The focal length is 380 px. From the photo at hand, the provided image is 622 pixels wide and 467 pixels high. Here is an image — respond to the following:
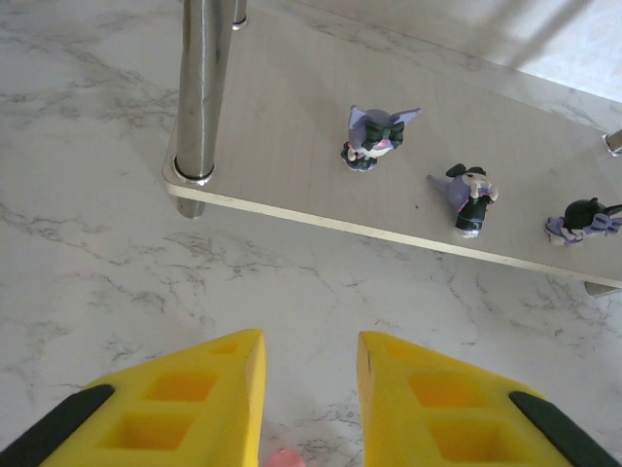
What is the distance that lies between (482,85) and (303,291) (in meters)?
0.408

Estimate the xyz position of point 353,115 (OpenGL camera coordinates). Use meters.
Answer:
(0.030, 0.081, -0.265)

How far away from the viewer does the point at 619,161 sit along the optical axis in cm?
44.6

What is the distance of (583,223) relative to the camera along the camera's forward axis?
324 mm

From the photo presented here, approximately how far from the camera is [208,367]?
0.232ft

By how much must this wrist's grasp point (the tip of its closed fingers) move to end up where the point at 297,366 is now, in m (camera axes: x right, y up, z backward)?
(-0.010, -0.078, -0.208)

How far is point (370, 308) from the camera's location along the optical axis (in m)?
0.343

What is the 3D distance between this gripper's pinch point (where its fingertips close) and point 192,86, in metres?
0.150

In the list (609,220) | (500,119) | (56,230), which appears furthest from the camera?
(500,119)

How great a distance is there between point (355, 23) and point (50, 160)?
0.390m

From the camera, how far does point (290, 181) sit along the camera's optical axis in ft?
0.950

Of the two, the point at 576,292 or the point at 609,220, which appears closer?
the point at 609,220

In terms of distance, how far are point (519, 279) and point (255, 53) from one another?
14.01 inches

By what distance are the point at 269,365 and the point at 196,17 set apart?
0.240m

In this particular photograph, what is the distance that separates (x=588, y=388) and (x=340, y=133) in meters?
0.362

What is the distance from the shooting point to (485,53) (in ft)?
1.784

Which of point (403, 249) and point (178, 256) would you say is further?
point (403, 249)

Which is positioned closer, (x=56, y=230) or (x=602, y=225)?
(x=56, y=230)

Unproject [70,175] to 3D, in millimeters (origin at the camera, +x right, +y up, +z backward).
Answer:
(-192, 45, -303)

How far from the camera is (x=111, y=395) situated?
6.1 cm

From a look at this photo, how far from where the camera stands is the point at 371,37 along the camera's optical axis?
49.1cm

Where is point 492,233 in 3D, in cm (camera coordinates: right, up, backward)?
(16.2, -0.1, -33.6)

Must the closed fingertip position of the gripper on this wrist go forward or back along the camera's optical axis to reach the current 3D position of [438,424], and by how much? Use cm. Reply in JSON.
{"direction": "back", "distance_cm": 3.9}

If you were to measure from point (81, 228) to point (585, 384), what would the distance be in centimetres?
49.6

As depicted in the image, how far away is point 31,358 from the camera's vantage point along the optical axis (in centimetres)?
25.0

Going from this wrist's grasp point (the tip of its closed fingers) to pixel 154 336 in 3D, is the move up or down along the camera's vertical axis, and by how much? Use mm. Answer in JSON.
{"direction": "down", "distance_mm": 47}

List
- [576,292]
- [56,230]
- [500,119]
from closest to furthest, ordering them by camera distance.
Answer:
[56,230], [500,119], [576,292]
